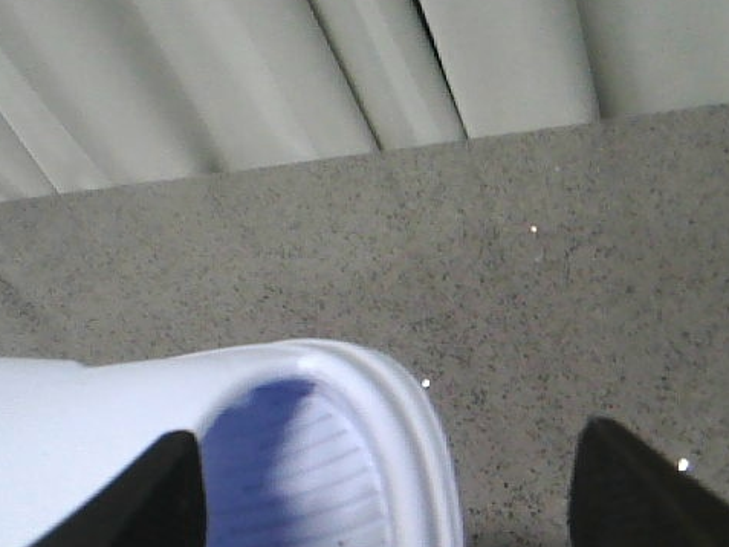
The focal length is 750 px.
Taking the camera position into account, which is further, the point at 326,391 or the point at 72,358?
the point at 72,358

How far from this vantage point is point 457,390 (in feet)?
1.220

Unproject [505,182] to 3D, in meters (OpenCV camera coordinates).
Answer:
(0.093, -0.060, 0.490)

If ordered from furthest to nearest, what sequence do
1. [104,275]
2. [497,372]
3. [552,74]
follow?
1. [104,275]
2. [552,74]
3. [497,372]

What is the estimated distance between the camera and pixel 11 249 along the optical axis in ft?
2.338

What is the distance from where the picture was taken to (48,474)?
19.3 centimetres

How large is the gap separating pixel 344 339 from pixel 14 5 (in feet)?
1.303

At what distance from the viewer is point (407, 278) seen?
17.91 inches

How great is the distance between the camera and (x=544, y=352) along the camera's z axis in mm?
369

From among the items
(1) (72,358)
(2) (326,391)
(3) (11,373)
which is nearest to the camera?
(2) (326,391)

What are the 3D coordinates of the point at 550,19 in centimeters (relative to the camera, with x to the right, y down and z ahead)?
(11.6, -15.8, 46.5)

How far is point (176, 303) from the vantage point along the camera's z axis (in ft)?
1.752

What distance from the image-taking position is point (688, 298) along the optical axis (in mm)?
359

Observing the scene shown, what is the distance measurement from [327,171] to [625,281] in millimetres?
279

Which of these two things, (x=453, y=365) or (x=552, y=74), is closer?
(x=453, y=365)

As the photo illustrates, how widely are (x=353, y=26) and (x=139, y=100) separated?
221 millimetres

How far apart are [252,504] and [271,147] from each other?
18.81 inches

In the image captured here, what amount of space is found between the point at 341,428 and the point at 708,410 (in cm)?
19.6

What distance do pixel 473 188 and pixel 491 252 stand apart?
7.2 centimetres

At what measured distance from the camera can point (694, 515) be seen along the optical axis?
0.272ft

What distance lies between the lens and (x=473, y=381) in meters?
0.372

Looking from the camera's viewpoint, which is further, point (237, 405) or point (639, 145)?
point (639, 145)

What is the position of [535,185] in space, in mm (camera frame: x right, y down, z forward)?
(109, -56, 474)
